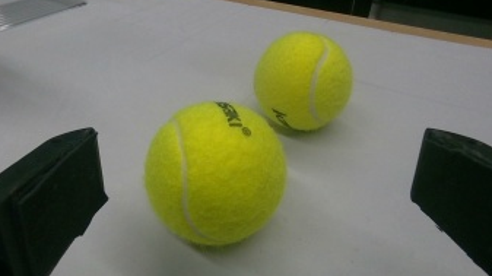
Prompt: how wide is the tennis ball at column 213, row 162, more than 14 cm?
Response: No.

